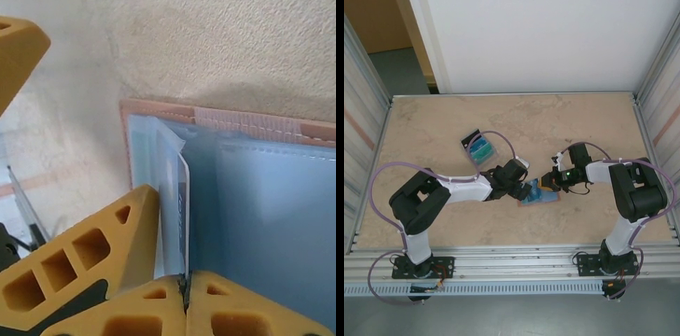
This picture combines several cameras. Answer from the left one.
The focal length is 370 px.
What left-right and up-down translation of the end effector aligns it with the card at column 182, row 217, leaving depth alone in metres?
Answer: Left 0.002 meters, then up 0.006 meters
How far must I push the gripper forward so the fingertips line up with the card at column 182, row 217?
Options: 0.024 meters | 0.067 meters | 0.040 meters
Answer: 0.024 meters
